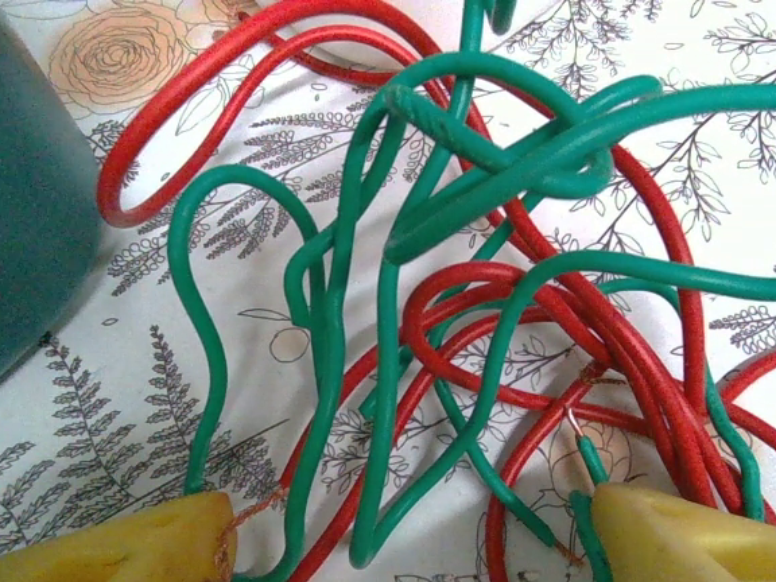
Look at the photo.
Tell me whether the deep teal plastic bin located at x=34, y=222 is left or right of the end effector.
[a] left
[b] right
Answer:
a
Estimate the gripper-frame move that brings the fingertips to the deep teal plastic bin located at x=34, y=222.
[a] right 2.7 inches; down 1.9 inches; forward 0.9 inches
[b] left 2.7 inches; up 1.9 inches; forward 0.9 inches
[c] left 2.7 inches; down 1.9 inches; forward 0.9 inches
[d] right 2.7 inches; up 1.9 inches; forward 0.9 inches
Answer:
b
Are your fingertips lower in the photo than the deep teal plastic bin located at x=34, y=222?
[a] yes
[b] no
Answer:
a
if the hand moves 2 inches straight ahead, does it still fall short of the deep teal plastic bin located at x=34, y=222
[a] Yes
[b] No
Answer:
b
